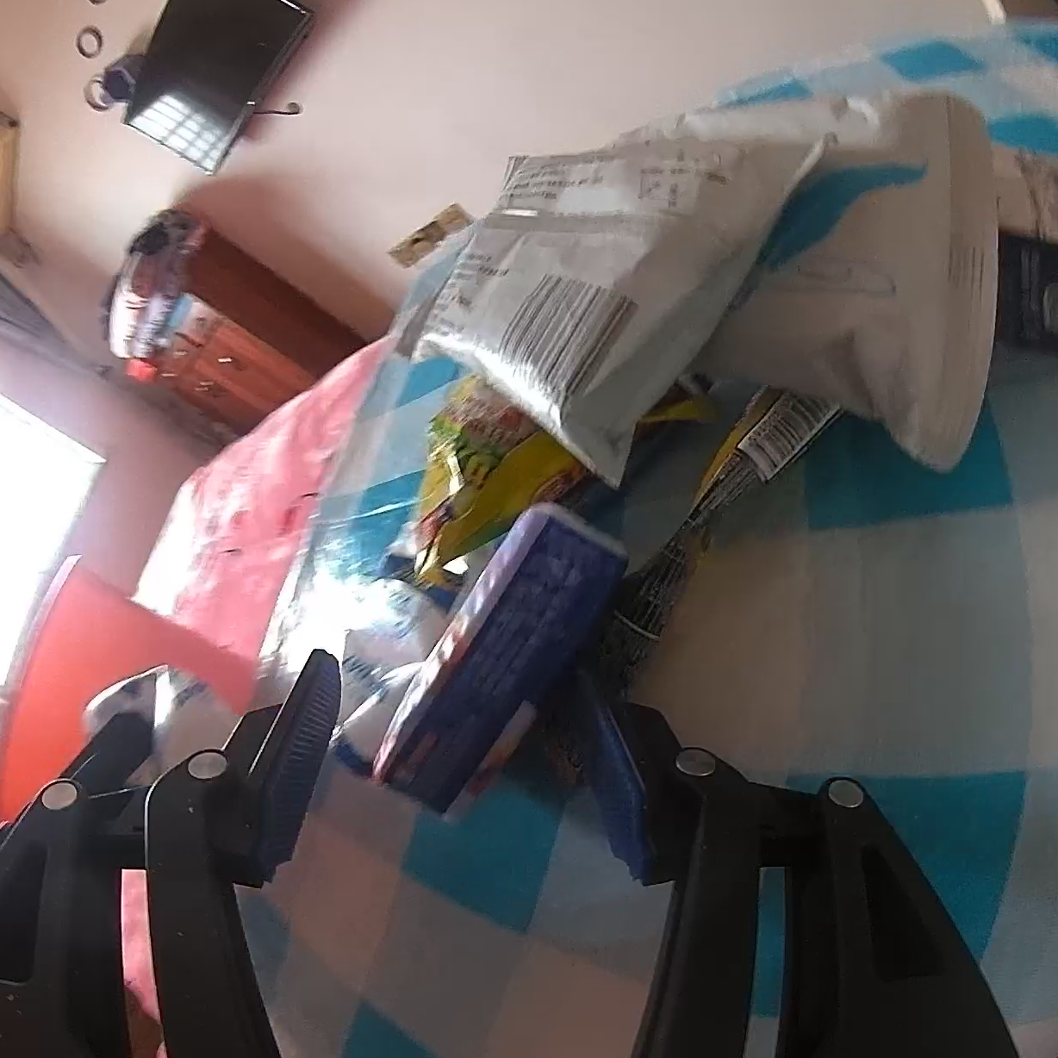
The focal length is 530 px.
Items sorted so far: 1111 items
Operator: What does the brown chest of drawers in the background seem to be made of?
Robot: Wood
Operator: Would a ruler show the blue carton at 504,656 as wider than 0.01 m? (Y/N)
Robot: Y
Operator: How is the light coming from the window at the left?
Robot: Very bright and overexposed
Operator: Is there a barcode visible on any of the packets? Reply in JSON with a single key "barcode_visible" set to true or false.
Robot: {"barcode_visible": true}
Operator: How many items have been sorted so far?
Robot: So far, 1111 items have been sorted.
